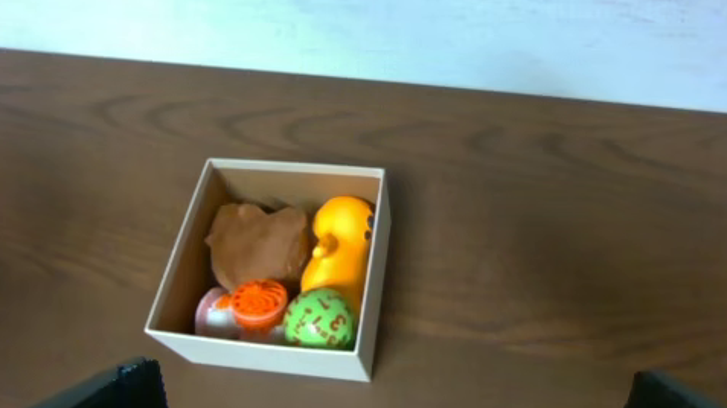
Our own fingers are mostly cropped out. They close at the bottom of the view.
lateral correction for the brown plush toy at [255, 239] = left
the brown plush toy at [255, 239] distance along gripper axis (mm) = 361
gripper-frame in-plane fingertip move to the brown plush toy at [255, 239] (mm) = left 136; down 146
